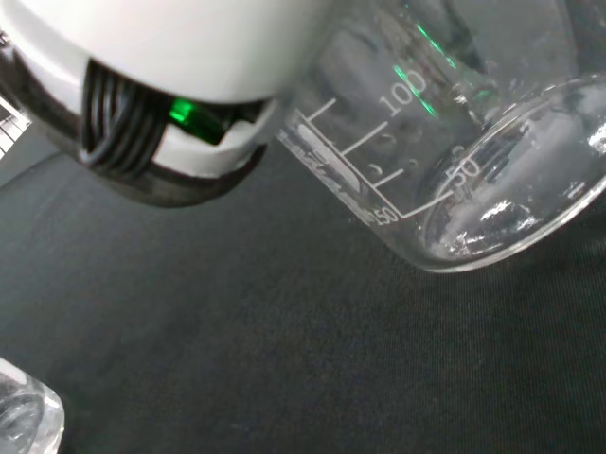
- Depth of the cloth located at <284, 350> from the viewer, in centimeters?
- about 18.5 cm
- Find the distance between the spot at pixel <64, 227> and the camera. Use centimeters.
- about 38.9 cm
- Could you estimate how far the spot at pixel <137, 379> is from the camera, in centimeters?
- about 22.1 cm
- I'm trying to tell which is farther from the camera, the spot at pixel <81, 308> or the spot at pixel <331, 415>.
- the spot at pixel <81, 308>
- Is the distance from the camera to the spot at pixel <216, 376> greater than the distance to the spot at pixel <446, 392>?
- yes
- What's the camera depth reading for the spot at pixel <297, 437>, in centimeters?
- about 15.9 cm
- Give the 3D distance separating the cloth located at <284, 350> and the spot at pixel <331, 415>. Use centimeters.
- about 3.3 cm
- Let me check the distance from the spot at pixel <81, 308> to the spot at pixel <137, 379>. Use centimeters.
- about 8.6 cm
